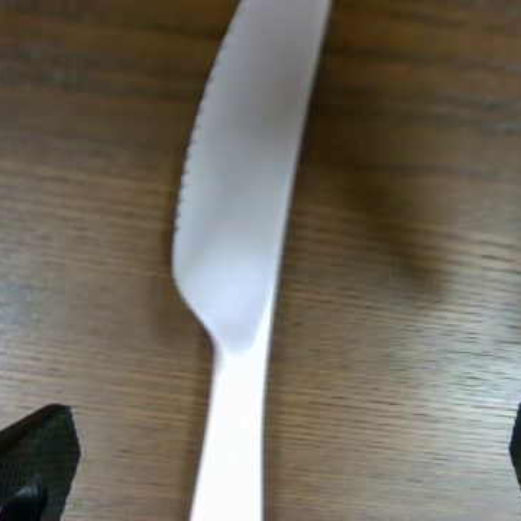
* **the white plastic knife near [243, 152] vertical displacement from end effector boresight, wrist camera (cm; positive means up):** 5
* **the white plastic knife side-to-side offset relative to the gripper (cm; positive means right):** -1
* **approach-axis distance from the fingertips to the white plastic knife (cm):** 2
